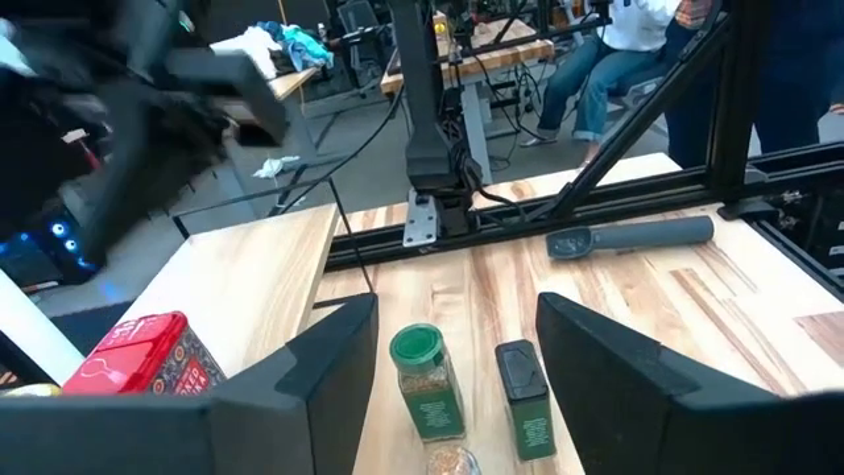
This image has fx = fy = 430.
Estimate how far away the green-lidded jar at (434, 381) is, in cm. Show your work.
Real span ≈ 4.4 cm
Edges: (402, 391), (453, 376)
Apparent span = √((453 − 402)² + (391 − 376)²) = 53 px
Distance from the camera = focal length × real span ÷ apparent span = 430 × 4.4 ÷ 53 = 35.7 cm
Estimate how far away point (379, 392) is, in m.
0.453
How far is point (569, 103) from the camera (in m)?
2.773
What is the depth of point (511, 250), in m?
0.610
